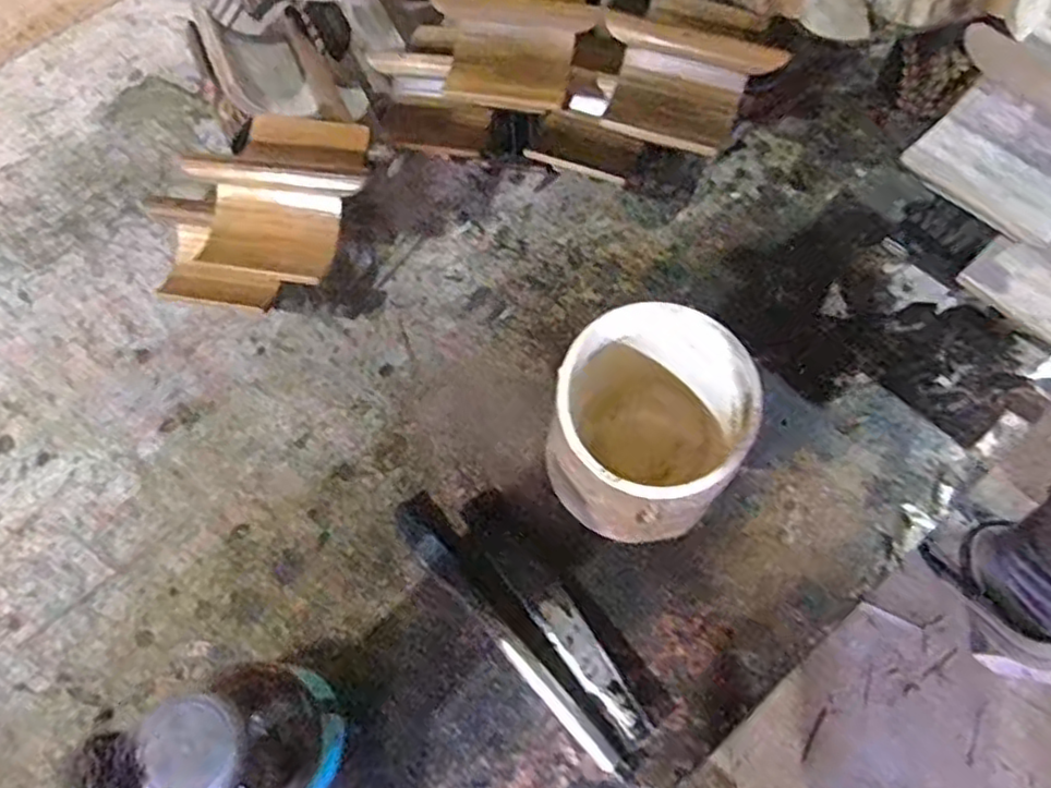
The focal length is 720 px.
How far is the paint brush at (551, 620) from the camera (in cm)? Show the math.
Edge pixels: (473, 499), (654, 730)
True span across the line of sight ≈ 16.5 cm
Span in the image = sqrt((654 - 473)^2 + (730 - 499)^2) = 293 px
Distance = focal length * true span / span in the image = 720 * 16.5 / 293 = 40.5 cm
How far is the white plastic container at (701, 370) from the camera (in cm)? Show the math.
Edge pixels: (653, 301), (653, 542)
True span across the line of sight ≈ 12.9 cm
Span in the image = 542 - 301 = 241 px
Distance = focal length * true span / span in the image = 720 * 12.9 / 241 = 38.5 cm
